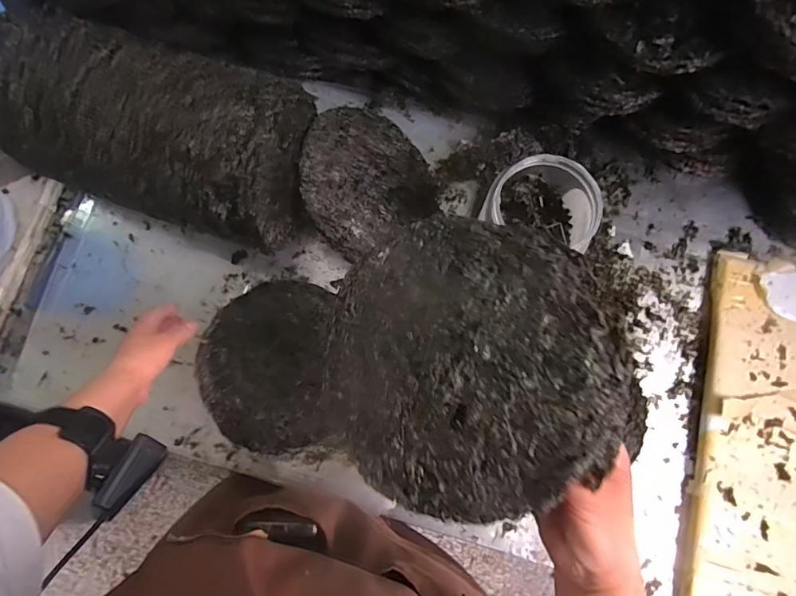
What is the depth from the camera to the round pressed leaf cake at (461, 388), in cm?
30.2
